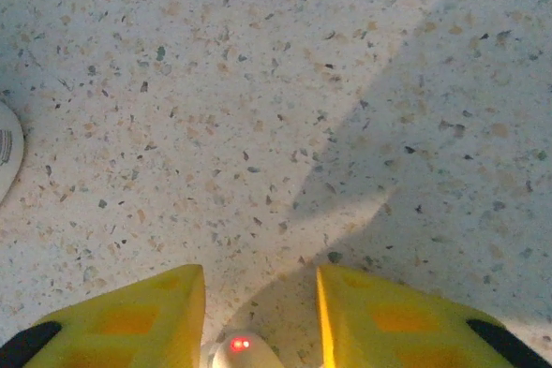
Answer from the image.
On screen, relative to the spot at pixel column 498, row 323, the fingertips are higher.
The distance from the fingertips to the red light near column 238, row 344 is 0.019 m.
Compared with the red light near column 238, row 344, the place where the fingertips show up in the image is higher.
